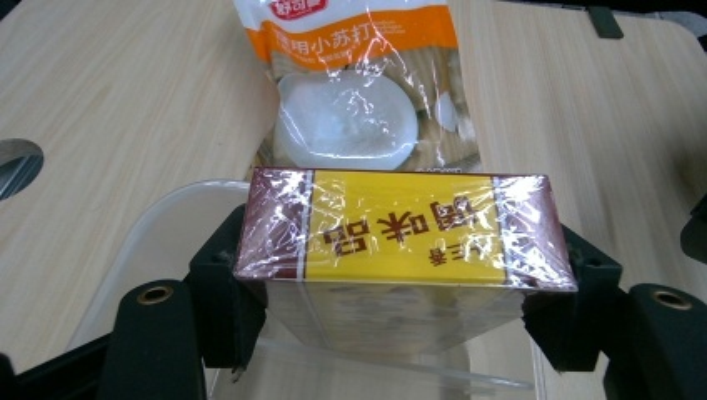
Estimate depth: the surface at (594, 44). The surface at (594, 44) has a depth from the camera of 13 inches.
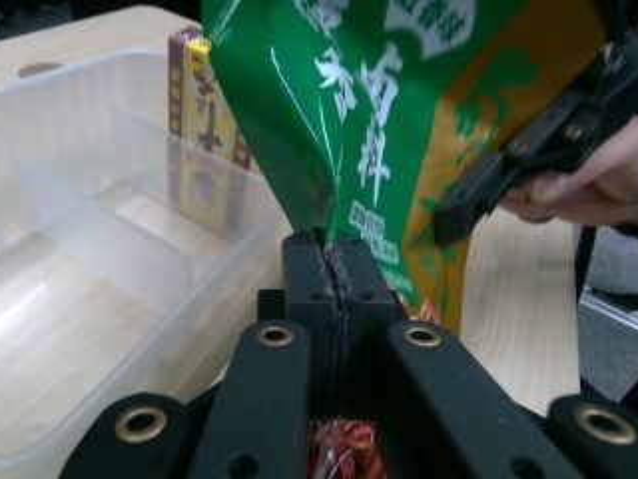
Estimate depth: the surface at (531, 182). The surface at (531, 182) has a depth from the camera of 8 inches.
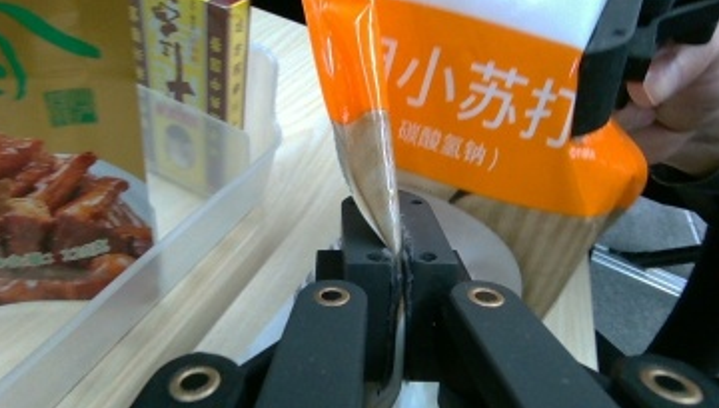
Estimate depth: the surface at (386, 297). The surface at (386, 297) has a depth from the camera of 3 inches.
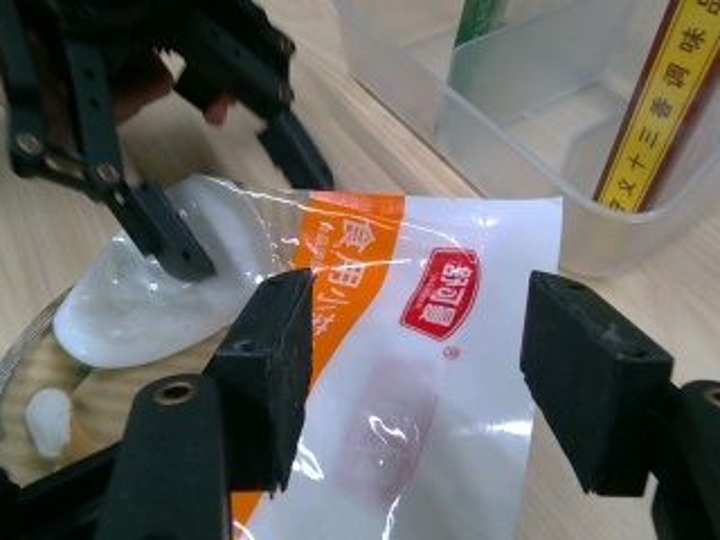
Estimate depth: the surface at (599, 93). The surface at (599, 93) has a depth from the camera of 11 inches.
